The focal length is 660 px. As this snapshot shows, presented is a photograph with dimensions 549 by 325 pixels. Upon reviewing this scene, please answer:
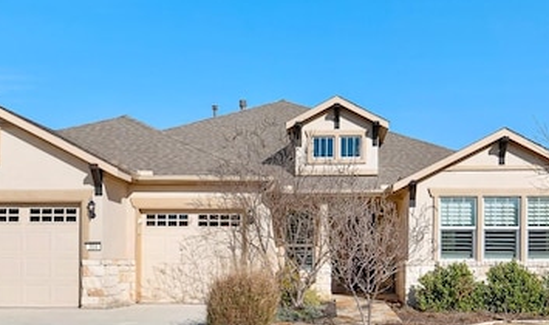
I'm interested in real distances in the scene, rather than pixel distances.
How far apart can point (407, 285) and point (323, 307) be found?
306 centimetres

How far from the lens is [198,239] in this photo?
664 inches

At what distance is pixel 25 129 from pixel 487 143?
435 inches

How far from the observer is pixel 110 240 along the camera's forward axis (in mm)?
15673

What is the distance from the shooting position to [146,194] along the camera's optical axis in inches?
669

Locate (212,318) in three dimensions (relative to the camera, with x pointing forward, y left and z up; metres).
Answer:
(10.96, 1.03, -2.60)

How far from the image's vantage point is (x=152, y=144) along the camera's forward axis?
63.6 ft

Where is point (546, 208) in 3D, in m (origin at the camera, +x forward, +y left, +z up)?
(16.55, -6.49, -1.11)

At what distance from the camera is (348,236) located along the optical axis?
41.0ft

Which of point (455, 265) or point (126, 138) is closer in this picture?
point (455, 265)

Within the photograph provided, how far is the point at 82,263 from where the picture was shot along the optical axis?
14.9 metres

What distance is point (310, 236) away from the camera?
16.2 m

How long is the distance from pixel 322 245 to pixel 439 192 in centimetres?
342

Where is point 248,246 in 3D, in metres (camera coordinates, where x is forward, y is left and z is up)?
(16.25, 0.65, -2.07)

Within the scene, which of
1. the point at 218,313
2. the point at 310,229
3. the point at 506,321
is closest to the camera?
the point at 218,313

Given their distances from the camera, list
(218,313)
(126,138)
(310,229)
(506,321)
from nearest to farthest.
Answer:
(218,313) → (506,321) → (310,229) → (126,138)

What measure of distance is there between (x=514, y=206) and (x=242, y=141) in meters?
8.53

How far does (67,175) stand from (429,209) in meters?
8.74

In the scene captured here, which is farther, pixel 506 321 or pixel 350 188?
pixel 350 188

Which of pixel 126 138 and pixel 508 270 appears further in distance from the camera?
pixel 126 138

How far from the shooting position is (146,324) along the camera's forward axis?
12.9 m

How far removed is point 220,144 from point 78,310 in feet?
27.6

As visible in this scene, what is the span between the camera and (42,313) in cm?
1422
